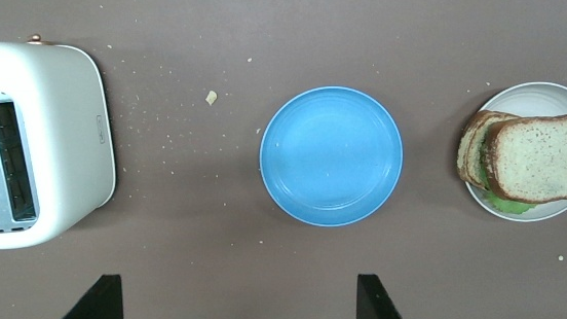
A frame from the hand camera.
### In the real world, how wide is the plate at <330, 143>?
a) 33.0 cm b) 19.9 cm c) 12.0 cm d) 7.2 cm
b) 19.9 cm

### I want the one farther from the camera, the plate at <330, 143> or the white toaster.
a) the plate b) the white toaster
a) the plate

